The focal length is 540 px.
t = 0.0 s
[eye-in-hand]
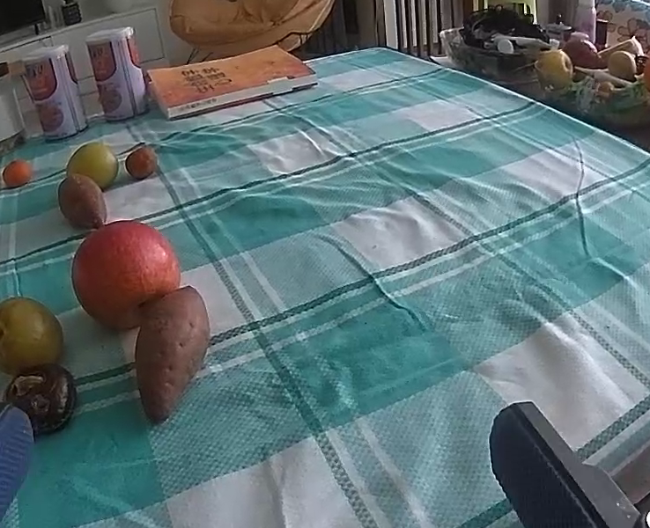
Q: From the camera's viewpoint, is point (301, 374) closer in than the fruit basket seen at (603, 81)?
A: yes
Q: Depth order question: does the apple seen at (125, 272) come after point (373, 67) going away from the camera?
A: no
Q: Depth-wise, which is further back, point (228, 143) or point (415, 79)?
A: The more distant is point (415, 79).
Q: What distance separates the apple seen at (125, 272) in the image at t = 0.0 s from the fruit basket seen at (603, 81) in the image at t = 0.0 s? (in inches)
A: 30.1 inches
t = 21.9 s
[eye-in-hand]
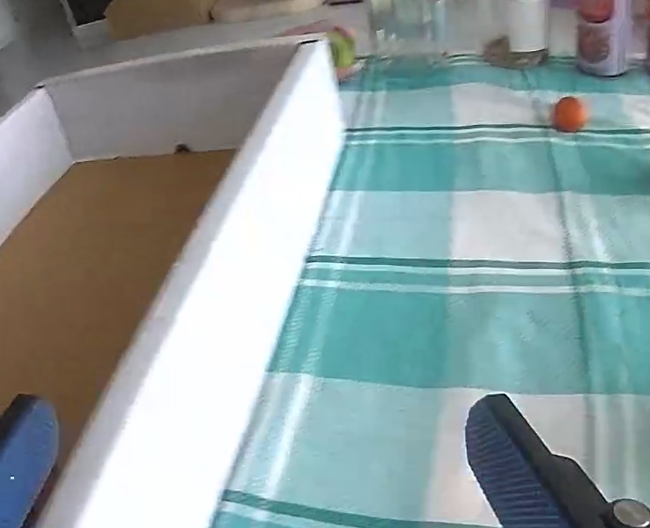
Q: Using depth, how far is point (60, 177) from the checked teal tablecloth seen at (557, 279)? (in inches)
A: ~18.7 inches
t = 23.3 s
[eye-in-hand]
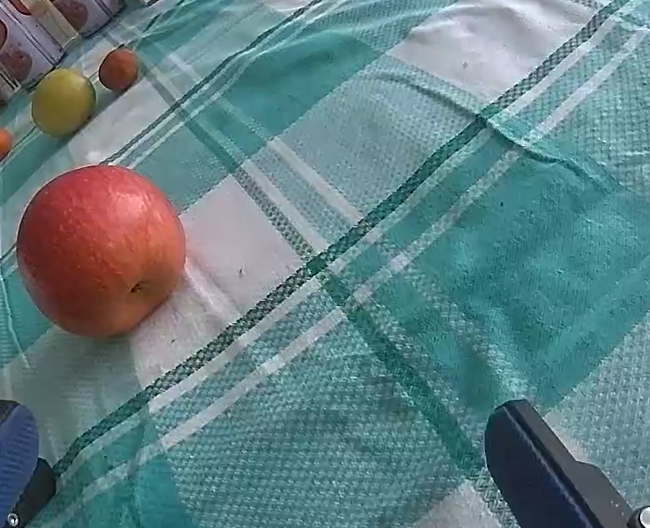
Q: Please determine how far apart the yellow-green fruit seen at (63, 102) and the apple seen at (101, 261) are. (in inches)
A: About 9.1 inches.
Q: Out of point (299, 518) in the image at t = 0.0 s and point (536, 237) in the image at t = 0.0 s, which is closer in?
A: It looks like point (299, 518) in the image at t = 0.0 s is nearer.
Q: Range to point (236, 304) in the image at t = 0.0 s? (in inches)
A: It's about 13.6 inches away.
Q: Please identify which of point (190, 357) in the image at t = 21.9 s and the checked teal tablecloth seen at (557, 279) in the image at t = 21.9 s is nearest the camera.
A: It's point (190, 357) in the image at t = 21.9 s.
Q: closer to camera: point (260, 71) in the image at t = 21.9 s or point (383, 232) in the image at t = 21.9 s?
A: Point (383, 232) in the image at t = 21.9 s is closer to the camera.
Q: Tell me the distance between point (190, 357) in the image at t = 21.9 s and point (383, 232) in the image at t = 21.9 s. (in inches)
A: Roughly 7.7 inches.
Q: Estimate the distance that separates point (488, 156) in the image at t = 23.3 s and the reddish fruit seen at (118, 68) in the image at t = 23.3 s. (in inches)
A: Roughly 11.4 inches in a straight line.
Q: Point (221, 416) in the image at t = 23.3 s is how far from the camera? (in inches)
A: Point (221, 416) in the image at t = 23.3 s sits about 6.8 inches away.
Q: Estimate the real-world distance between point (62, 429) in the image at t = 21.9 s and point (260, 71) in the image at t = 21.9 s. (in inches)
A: Around 12.9 inches.
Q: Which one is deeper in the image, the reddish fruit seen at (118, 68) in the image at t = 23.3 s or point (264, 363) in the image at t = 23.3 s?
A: I'd go with the reddish fruit seen at (118, 68) in the image at t = 23.3 s.
